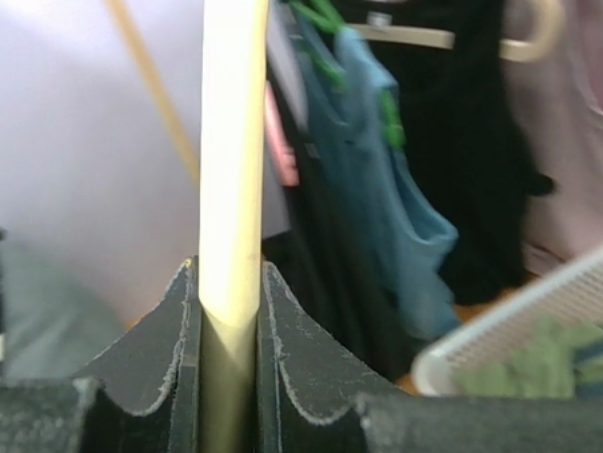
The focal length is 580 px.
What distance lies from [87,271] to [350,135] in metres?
0.59

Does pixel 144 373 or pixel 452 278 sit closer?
pixel 144 373

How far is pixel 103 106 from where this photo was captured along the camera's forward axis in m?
0.83

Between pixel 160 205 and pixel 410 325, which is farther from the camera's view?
pixel 160 205

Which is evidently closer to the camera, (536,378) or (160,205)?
(536,378)

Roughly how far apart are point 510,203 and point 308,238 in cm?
27.4

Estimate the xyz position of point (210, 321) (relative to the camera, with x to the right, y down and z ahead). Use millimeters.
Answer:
(-18, 18, 109)

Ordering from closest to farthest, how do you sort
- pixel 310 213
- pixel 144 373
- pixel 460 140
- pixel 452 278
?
pixel 144 373 → pixel 310 213 → pixel 460 140 → pixel 452 278

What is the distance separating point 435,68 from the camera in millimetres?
621

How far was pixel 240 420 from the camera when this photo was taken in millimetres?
109

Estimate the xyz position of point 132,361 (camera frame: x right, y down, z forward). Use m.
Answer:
(-0.024, 0.019, 0.079)

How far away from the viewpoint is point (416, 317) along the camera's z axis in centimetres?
67.3

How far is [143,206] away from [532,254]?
1.923 feet

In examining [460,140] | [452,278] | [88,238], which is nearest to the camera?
[460,140]

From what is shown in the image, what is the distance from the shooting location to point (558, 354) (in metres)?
0.59

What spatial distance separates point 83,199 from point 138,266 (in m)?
0.16

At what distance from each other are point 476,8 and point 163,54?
0.46 m

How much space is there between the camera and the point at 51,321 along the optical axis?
0.62 metres

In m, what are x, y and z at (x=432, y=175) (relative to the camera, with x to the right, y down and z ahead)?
(0.162, -0.065, 0.747)

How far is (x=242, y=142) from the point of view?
10.8 cm

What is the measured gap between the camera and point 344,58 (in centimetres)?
47.0

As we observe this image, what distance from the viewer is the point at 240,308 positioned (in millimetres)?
110

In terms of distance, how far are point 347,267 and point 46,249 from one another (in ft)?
1.89
